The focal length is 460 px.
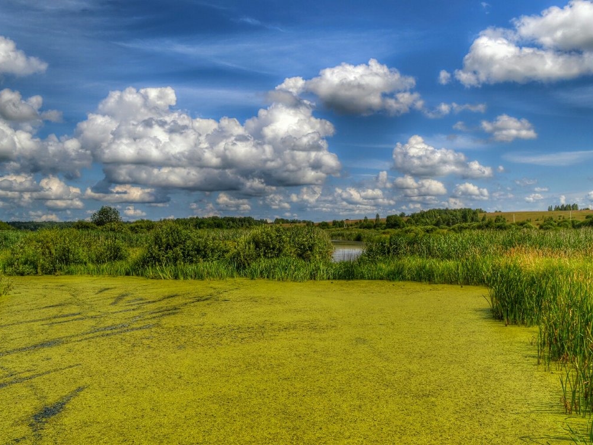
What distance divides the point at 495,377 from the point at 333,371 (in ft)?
4.11

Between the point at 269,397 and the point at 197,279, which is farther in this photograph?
the point at 197,279

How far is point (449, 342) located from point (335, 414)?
2.12 meters

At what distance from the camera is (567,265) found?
21.0 feet

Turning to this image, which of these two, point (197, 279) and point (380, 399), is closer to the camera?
point (380, 399)

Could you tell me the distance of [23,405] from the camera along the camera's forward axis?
3164mm

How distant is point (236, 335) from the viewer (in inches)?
196

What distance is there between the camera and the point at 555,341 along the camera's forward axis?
4.04 m

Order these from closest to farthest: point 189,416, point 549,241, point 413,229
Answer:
point 189,416, point 549,241, point 413,229

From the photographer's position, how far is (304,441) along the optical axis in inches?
99.9

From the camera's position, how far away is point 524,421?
2.75 meters

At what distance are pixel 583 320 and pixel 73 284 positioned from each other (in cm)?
902

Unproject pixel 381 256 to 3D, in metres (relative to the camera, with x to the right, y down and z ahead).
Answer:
(2.24, 0.90, 11.93)

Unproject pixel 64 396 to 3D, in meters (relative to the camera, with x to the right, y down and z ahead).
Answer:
(-1.67, 1.25, 3.31)

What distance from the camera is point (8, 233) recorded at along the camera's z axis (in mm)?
22049

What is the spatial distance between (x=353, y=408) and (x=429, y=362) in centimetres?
123

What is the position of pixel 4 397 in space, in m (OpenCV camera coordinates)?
(-2.10, 1.26, 3.31)

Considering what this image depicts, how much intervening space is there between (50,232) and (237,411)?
11.4 metres

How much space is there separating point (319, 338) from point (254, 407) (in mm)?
1890

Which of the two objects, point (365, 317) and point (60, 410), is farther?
point (365, 317)

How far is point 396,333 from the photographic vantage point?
194 inches

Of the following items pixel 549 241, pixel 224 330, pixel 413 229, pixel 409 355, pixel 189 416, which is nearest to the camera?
pixel 189 416

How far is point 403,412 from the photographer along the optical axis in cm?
286
